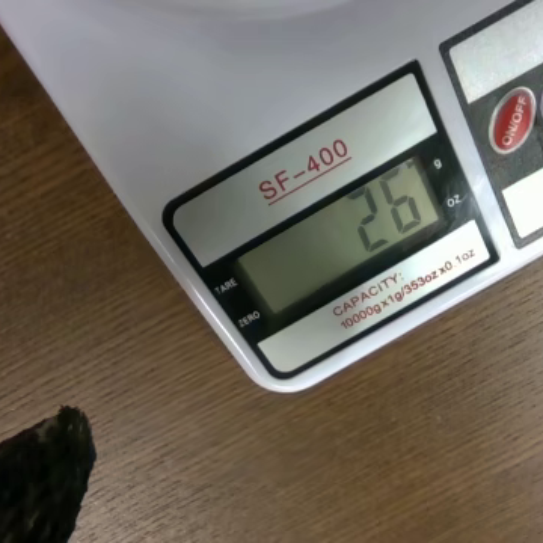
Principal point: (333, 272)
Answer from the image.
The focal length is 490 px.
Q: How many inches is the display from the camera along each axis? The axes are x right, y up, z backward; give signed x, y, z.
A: (0.5, 0.6, -4.8)
